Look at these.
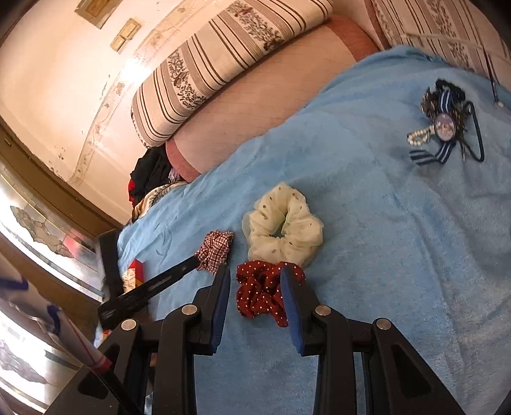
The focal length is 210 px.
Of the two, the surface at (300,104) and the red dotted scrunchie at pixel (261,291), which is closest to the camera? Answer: red dotted scrunchie at pixel (261,291)
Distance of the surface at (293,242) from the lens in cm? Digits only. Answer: 23.1
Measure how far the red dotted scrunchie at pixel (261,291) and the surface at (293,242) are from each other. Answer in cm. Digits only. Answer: 6.7
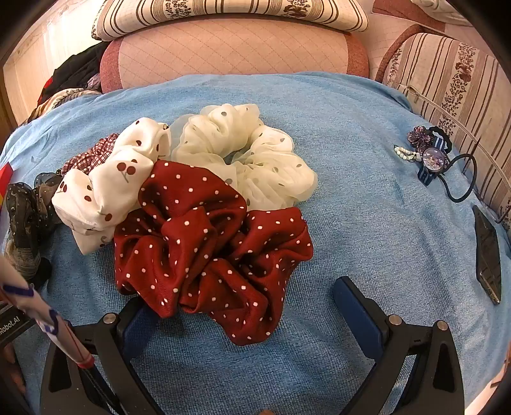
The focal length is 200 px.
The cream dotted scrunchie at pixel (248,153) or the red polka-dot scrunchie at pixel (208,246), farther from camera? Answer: cream dotted scrunchie
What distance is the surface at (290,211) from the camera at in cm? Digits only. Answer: 9.0
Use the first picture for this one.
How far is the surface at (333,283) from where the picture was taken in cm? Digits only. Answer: 18.8
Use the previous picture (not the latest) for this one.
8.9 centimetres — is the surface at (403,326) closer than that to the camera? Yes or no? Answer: no
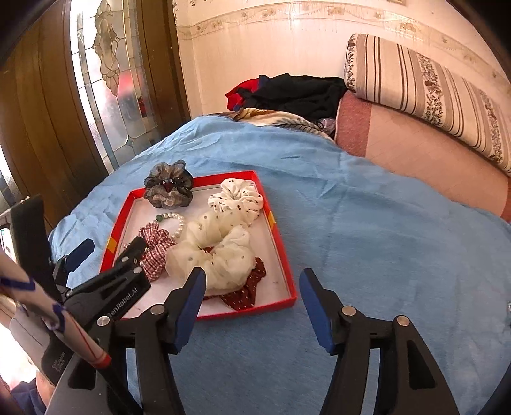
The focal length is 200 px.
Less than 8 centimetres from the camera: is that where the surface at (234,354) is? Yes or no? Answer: no
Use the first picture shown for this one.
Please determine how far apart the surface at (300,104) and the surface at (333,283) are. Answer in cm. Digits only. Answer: 49.3
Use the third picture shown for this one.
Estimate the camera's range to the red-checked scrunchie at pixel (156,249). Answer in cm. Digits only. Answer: 23.8
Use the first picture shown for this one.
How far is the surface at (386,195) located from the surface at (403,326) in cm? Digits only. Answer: 14.3
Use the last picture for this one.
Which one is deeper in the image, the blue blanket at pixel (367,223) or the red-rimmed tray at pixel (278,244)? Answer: blue blanket
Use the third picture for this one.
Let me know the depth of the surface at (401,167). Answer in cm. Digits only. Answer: 43.8
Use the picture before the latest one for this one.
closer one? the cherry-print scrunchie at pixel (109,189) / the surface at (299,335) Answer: cherry-print scrunchie at pixel (109,189)
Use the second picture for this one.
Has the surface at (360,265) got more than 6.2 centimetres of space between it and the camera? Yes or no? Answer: yes
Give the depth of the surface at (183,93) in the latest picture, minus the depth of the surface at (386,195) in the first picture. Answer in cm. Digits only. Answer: 71.0
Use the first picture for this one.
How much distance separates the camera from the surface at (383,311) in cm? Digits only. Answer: 13.4
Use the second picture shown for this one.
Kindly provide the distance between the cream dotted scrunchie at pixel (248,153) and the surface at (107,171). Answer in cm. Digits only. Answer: 10.3
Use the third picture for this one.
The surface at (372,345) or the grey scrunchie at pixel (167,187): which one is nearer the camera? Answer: surface at (372,345)
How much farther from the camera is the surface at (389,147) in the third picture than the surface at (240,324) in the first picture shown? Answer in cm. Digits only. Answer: 21.1
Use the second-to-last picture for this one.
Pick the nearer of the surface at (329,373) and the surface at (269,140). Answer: surface at (329,373)
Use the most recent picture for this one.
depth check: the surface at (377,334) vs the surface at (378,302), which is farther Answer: surface at (378,302)
